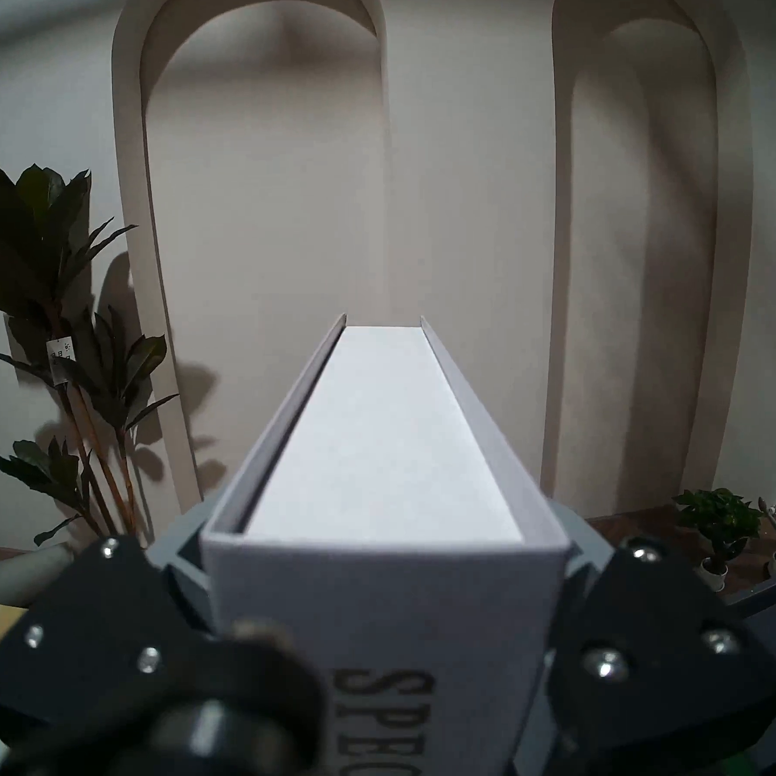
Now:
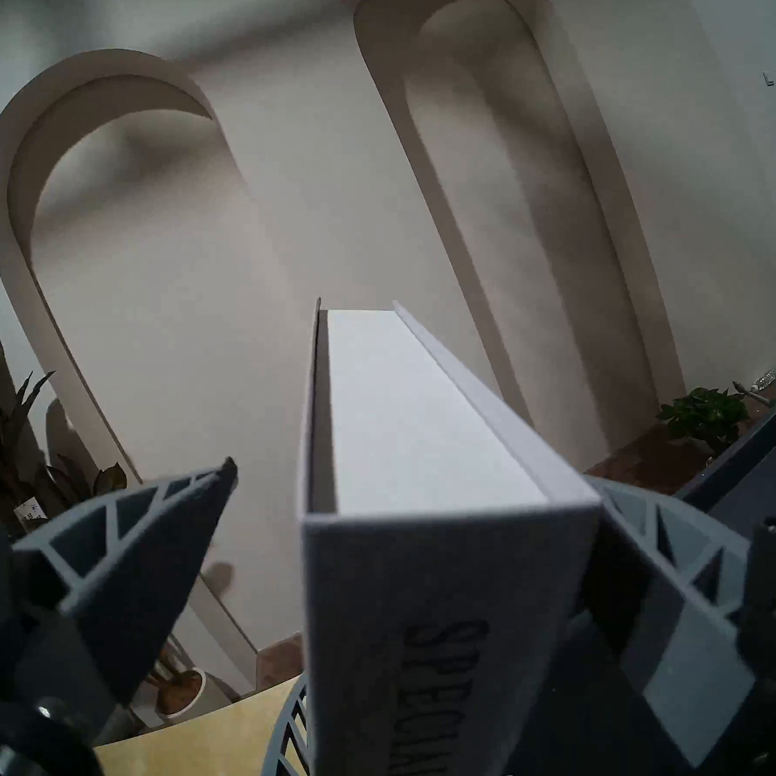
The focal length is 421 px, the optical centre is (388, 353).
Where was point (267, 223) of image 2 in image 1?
[393, 162]
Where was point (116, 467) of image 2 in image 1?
[160, 339]
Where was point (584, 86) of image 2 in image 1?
[746, 155]
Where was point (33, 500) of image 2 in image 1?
[68, 340]
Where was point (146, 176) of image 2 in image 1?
[290, 69]
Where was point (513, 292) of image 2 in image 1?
[595, 324]
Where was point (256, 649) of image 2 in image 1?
hidden
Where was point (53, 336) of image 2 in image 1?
[143, 190]
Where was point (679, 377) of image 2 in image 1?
[711, 471]
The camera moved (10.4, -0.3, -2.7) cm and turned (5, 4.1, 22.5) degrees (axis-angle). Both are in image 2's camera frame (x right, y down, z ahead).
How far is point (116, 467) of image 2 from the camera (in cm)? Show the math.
In image 1: (160, 339)
Lens distortion: too large to triangulate
Estimated depth: about 114.0 cm
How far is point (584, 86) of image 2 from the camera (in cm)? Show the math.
In image 1: (746, 155)
Lens distortion: too large to triangulate
Estimated depth: about 146.3 cm
